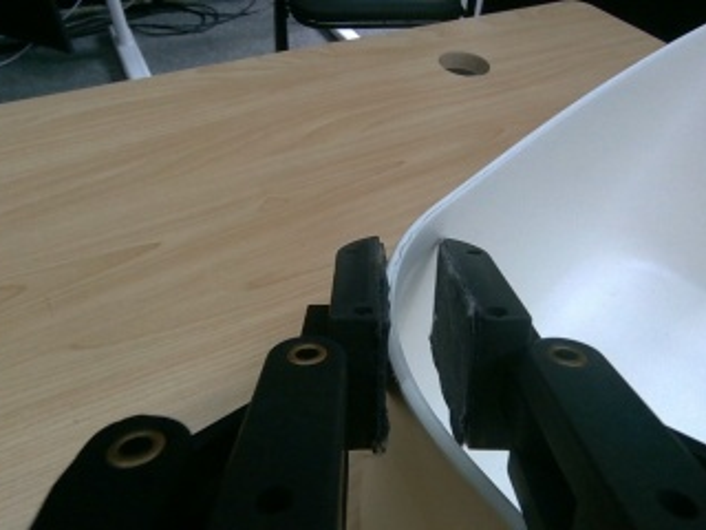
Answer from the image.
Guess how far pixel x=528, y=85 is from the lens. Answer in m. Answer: Roughly 0.438 metres from the viewpoint.
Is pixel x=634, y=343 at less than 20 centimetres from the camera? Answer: no
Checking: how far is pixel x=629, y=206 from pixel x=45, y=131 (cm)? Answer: 39.1 centimetres or so.
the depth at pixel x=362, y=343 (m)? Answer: Around 0.078 metres.
